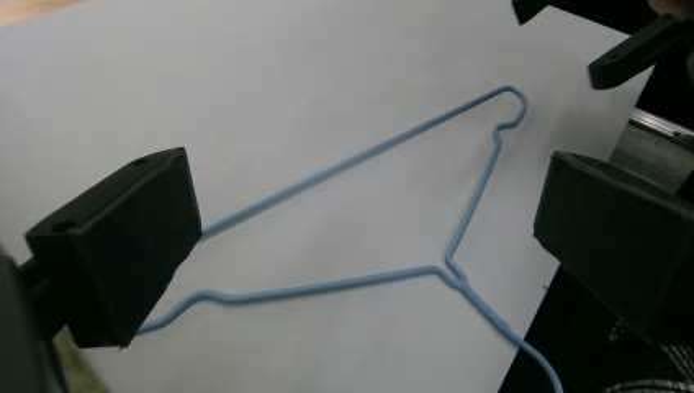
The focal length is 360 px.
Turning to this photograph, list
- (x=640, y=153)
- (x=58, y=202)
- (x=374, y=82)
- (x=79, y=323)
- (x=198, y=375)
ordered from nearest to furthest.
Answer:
(x=79, y=323) → (x=198, y=375) → (x=58, y=202) → (x=374, y=82) → (x=640, y=153)

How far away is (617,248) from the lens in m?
0.07

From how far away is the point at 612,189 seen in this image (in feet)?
0.23

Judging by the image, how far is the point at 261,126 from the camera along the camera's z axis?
11.29 inches

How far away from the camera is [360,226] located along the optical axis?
0.792 ft

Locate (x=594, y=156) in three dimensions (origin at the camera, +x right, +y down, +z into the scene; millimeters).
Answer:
(215, -35, 307)

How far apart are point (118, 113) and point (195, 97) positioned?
0.195 ft

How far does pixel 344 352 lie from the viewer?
19.2 cm

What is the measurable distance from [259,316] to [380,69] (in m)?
0.26

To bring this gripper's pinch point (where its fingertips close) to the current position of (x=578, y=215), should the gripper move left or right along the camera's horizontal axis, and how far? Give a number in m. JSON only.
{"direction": "right", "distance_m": 0.047}

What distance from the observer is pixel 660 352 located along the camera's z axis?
0.724ft

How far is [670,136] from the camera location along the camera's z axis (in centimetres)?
111.1

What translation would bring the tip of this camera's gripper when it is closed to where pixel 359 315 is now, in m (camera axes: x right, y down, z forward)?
(0.002, 0.073, 0.098)

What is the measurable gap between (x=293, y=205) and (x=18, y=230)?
0.544 feet

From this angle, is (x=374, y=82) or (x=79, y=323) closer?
(x=79, y=323)

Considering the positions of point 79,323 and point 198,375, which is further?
point 198,375

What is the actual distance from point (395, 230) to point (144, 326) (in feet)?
0.52

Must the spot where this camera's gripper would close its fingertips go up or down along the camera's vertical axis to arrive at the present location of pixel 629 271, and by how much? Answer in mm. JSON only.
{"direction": "down", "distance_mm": 19}

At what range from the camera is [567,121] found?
13.07 inches

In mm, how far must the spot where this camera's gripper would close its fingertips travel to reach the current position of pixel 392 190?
157

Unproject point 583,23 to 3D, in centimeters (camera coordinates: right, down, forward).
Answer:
(30.1, -22.1, 44.9)

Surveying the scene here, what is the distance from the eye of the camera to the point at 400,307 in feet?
0.69

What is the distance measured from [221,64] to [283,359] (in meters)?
0.27

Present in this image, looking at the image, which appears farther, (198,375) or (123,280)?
(198,375)

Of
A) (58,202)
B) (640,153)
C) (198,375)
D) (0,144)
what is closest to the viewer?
(198,375)

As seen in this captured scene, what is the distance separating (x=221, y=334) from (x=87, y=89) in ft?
0.79

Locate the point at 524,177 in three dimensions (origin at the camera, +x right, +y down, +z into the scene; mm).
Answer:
(143, -15, 285)
